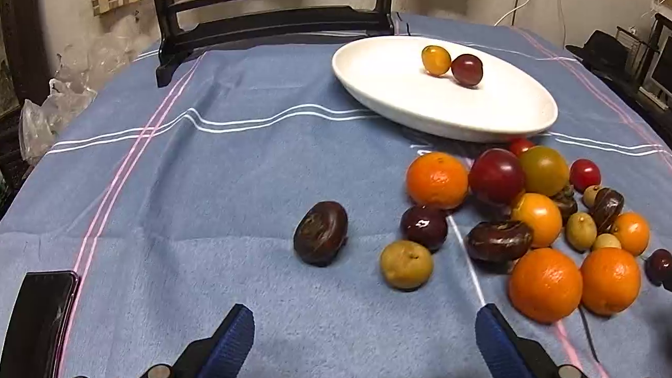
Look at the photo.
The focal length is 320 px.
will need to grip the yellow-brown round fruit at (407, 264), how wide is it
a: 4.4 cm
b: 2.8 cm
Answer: b
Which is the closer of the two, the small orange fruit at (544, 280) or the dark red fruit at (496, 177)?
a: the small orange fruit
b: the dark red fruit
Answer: a
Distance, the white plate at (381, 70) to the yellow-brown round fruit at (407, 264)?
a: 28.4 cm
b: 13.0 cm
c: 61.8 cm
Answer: a
